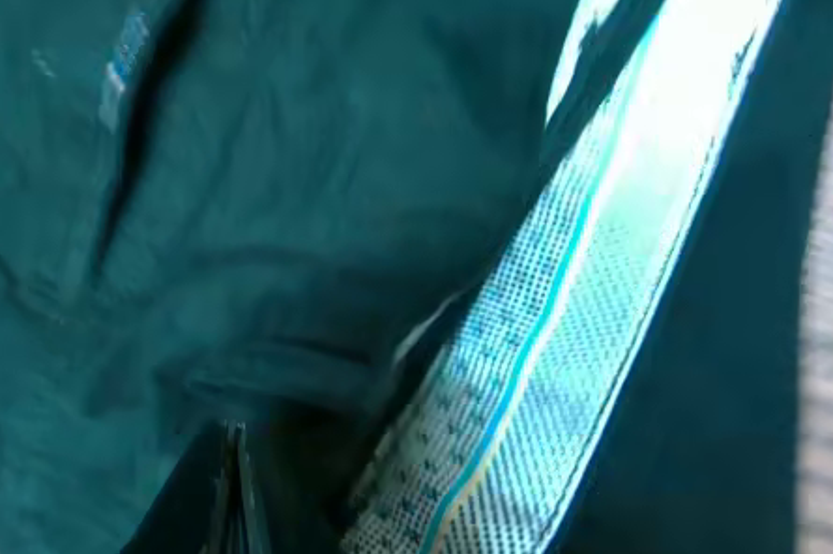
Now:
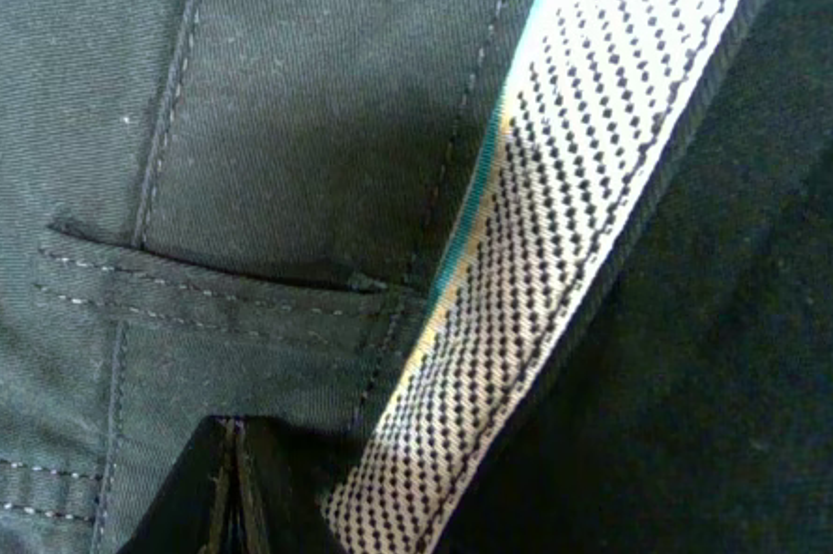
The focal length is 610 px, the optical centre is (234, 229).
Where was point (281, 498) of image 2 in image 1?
on the gripper
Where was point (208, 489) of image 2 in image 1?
on the gripper
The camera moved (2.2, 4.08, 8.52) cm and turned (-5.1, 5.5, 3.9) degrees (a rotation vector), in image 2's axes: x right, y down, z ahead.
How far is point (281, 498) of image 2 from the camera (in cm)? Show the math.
Same point in image 1: it moves with the camera, so can't triangulate
Depth ≈ 6.6 cm
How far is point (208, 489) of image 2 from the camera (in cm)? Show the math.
Same point in image 1: it moves with the camera, so can't triangulate
Depth ≈ 6.9 cm
